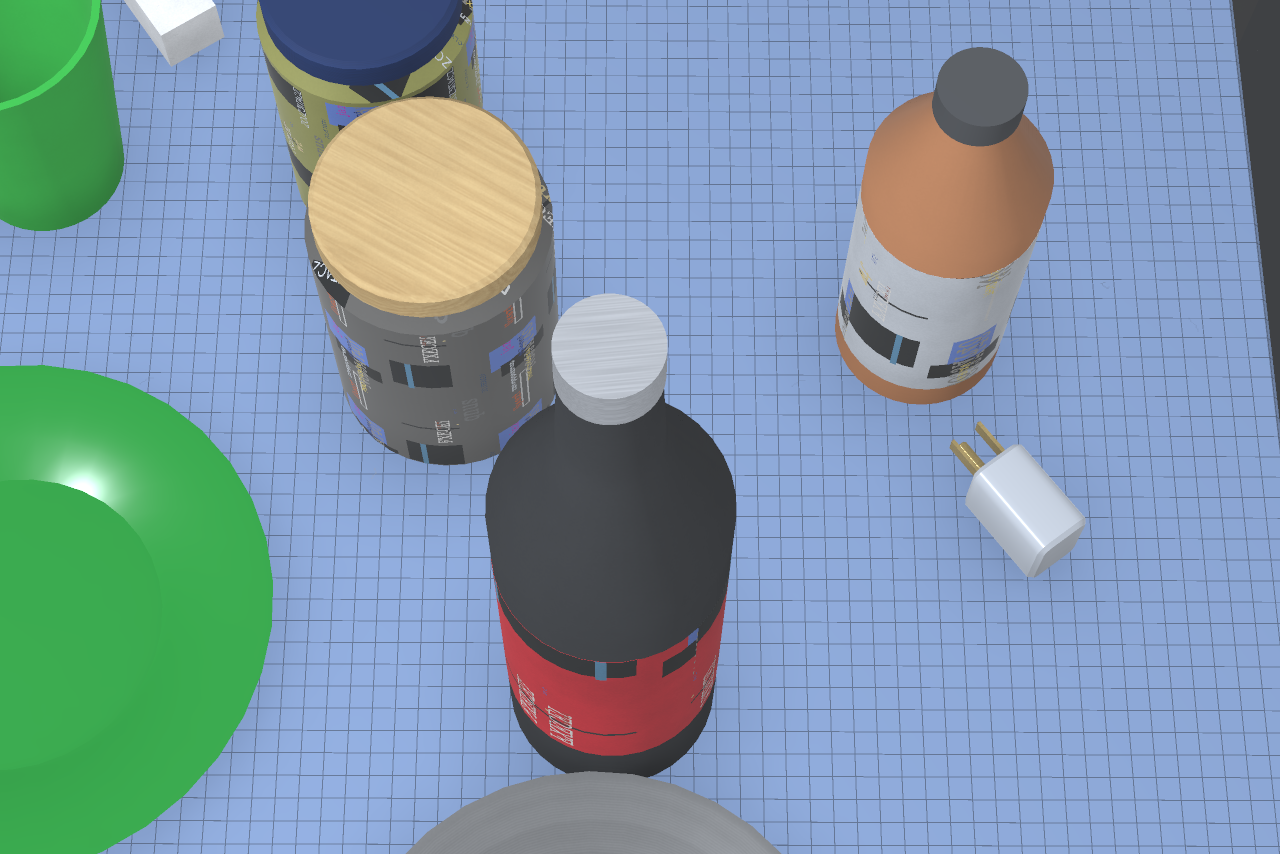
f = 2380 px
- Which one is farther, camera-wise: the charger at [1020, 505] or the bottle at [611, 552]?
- The charger is further away.
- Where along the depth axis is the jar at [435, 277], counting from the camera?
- 79.5 cm or so.
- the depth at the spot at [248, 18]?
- 100.2 cm or so.
